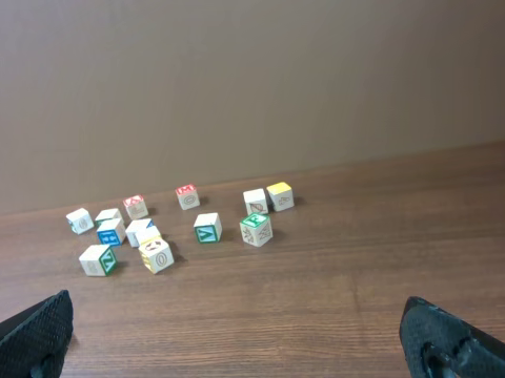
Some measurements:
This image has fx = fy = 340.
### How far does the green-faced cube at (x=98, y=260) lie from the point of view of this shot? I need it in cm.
43.4 cm

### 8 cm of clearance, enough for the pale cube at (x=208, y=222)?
yes

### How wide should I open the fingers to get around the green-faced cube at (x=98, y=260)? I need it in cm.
4.1 cm

